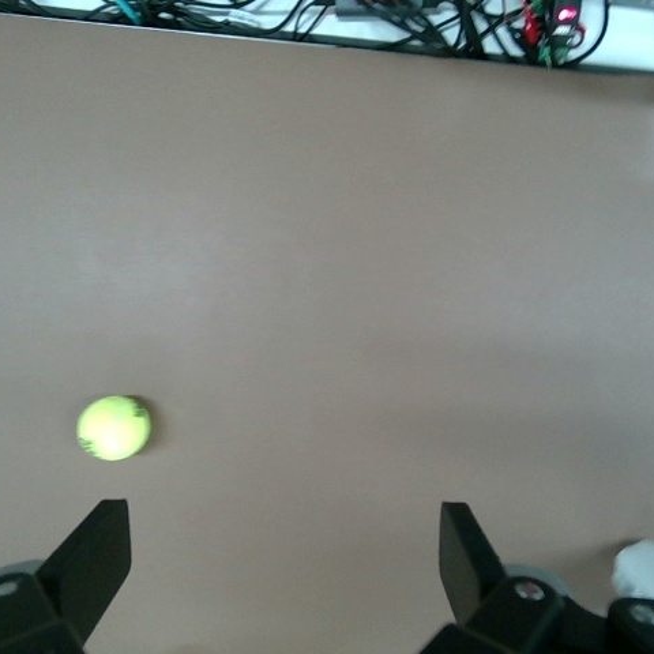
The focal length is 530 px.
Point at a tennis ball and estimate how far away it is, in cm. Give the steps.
Pixel: (115, 423)
Opposite edges: (78, 427), (150, 427)
Span in the image = 150 - 78 = 72 px
Real span: about 7.2 cm
Distance from the camera = focal length * real span / span in the image = 530 * 7.2 / 72 = 53.0 cm
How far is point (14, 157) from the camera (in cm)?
58.5
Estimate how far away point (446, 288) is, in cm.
59.3
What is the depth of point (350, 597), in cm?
61.2
